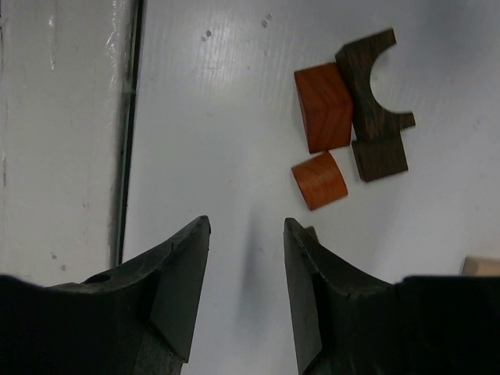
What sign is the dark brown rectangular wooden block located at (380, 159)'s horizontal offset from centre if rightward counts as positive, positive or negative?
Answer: positive
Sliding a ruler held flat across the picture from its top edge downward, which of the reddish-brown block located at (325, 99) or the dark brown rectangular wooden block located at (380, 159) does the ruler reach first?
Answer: the reddish-brown block
